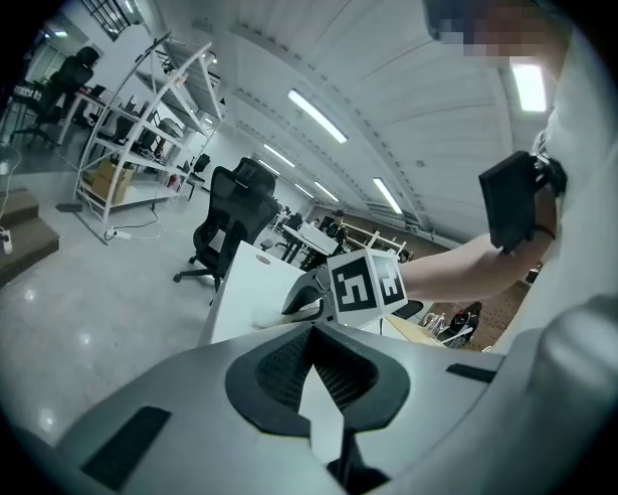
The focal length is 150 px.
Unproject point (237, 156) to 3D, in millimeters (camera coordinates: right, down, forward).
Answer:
(-2759, -3537, 5080)

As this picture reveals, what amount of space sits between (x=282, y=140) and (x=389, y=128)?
11.496ft

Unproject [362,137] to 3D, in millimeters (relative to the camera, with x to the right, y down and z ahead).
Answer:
(887, -1849, 2149)

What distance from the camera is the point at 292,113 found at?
2.72 metres

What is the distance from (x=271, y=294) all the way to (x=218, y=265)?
0.88 metres

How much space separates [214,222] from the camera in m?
0.97

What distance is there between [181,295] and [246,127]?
18.866ft

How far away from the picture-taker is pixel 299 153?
4490mm

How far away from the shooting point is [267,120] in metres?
3.40

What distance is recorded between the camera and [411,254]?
359.2 centimetres

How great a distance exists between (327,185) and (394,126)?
369.7 centimetres

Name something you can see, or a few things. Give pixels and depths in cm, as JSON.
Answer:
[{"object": "tissue", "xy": [267, 319], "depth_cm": 26.0}]

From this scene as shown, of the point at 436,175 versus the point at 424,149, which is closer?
the point at 424,149

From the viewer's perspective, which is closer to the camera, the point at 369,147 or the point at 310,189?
the point at 369,147

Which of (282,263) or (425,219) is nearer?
(282,263)

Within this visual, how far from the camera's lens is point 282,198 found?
5.54 meters

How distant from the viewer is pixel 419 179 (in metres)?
2.39

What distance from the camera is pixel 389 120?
167.1cm
